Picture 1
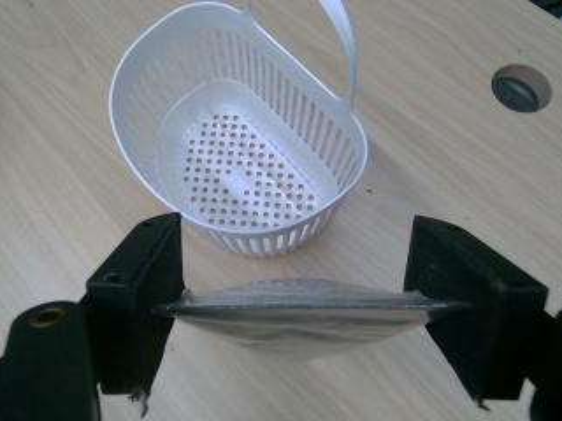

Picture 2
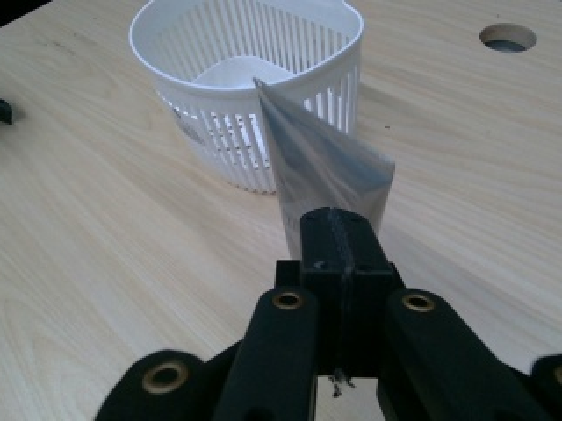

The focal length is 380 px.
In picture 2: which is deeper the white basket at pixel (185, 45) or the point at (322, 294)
The white basket at pixel (185, 45)
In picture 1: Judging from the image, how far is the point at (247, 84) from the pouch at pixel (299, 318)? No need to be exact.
0.26 m
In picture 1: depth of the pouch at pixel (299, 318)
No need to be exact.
0.08 m
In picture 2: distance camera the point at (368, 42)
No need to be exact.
0.38 m
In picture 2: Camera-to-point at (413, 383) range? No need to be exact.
0.06 m
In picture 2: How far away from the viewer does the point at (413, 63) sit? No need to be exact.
0.35 m
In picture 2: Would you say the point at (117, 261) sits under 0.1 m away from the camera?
No
